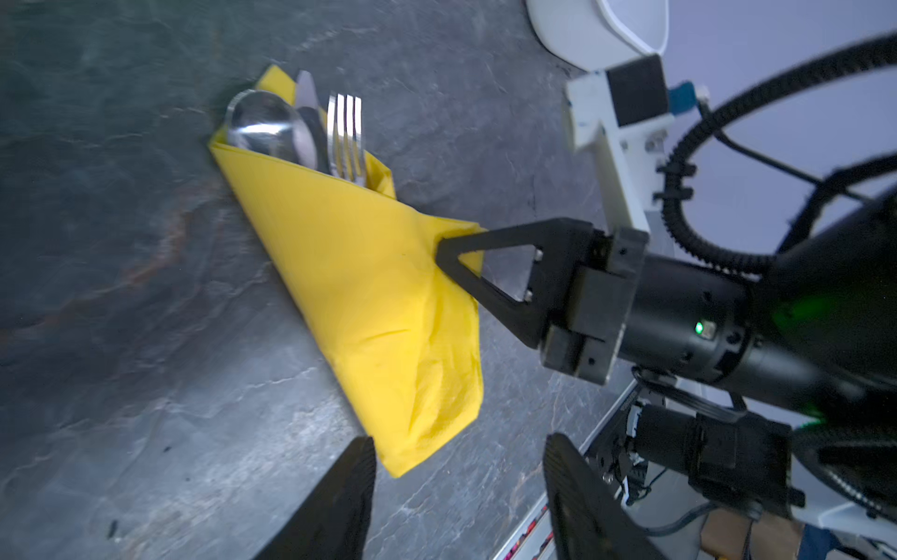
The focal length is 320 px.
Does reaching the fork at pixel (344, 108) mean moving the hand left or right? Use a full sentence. Compared with the jaws, the fork is off to the left.
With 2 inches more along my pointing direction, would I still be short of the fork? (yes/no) yes
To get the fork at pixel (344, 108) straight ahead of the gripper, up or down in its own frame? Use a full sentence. For pointing at the fork at pixel (344, 108), the required vertical shift in the gripper's frame is up.
